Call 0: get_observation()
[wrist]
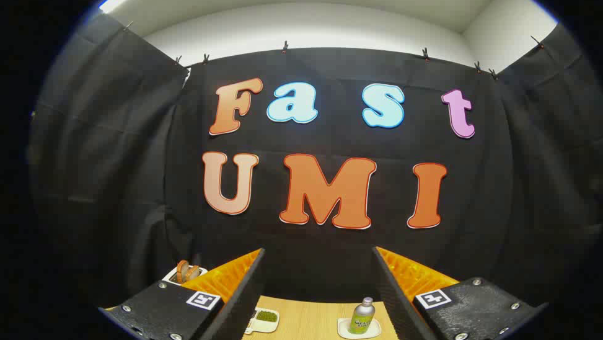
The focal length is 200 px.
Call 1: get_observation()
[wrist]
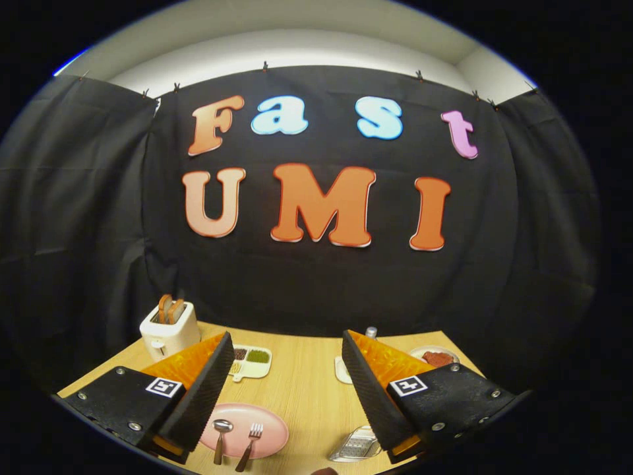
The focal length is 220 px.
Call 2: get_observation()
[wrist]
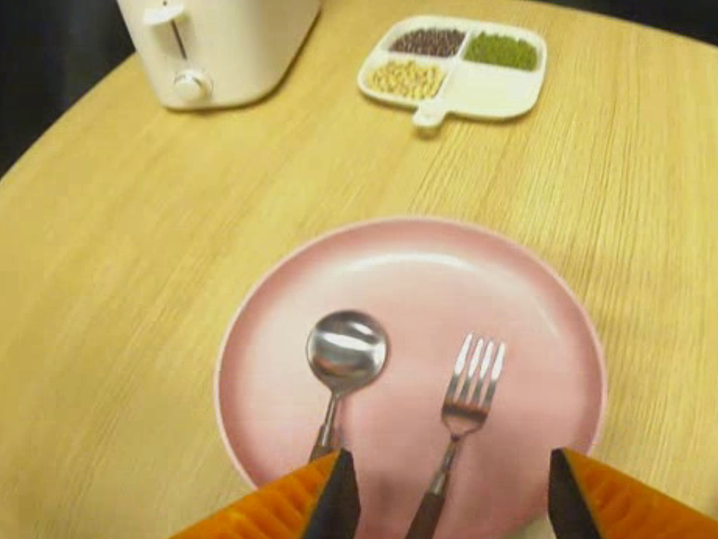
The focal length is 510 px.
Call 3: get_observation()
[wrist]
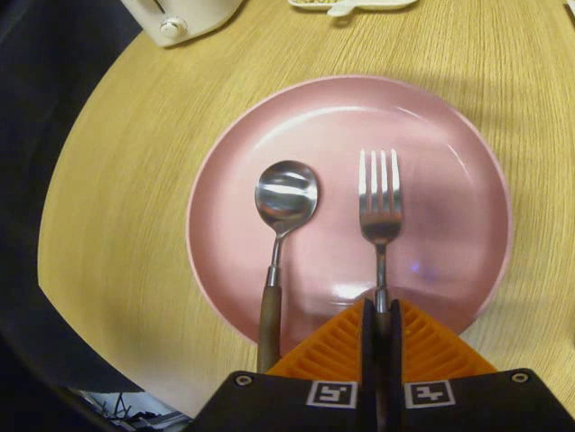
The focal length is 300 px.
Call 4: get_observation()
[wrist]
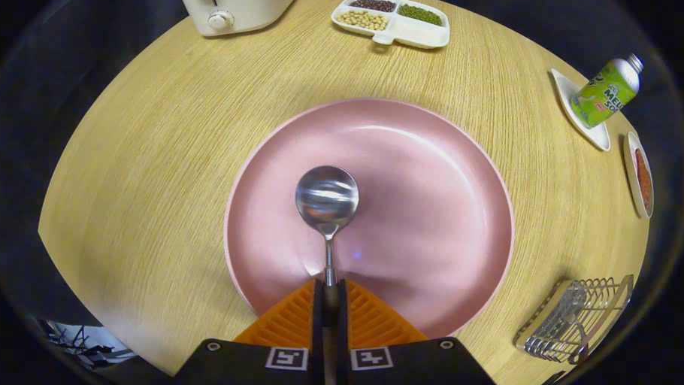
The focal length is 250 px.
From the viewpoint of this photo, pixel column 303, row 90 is 21.5 centimetres away.
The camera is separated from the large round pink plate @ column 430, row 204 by 17.4 centimetres.
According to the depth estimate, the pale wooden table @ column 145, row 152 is 19.2 centimetres from the camera.
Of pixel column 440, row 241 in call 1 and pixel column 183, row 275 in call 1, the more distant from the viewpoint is pixel column 183, row 275 in call 1.
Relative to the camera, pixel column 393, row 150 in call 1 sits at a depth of 69.9 centimetres.
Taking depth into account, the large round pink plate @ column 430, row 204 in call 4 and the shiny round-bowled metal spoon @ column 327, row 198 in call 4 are 7.7 centimetres apart.
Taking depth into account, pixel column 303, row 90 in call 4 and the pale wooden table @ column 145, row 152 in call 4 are 18.0 centimetres apart.
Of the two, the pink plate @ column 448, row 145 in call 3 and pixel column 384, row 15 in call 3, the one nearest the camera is the pink plate @ column 448, row 145 in call 3.
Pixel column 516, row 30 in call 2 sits 44.2 centimetres from the camera.
